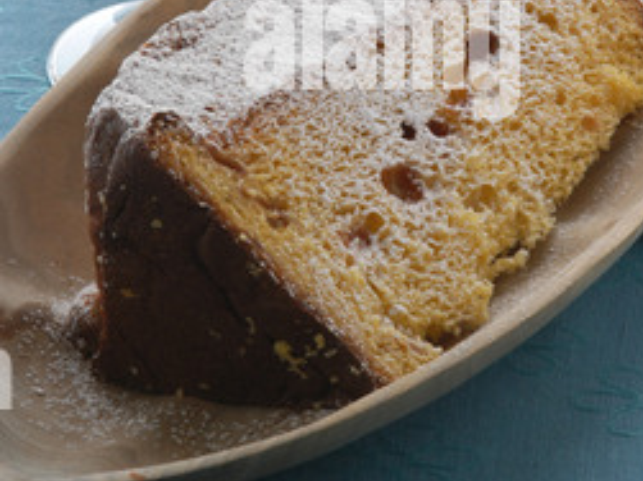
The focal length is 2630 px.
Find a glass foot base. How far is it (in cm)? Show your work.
Pixel: (83, 37)
Opposite edges: (47, 70), (139, 1)
Size in the image = sqrt((139 - 47)^2 + (70 - 1)^2) = 115 px
Physical size ≈ 3.9 cm
Depth = focal length * physical size / size in the image = 2630 * 3.9 / 115 = 89.2 cm
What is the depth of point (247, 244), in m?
0.72
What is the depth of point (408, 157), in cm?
77.7
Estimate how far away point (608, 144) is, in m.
0.82
